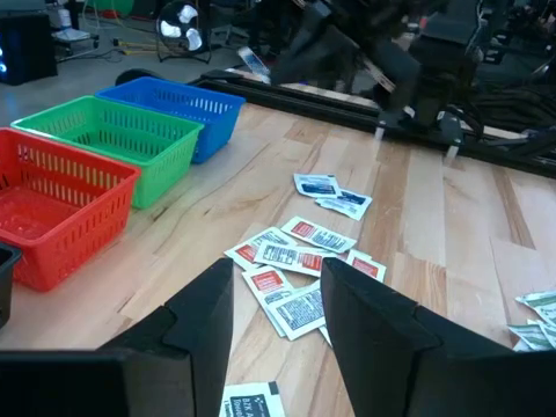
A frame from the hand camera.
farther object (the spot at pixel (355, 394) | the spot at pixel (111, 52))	The spot at pixel (111, 52).
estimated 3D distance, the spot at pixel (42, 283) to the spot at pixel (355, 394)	23 centimeters.
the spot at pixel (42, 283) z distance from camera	24 centimeters.
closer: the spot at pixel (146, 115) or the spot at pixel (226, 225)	The spot at pixel (226, 225).
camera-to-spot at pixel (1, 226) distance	29 centimeters.
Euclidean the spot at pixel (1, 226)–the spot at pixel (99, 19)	555 centimeters.
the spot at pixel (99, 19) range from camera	475 centimeters.
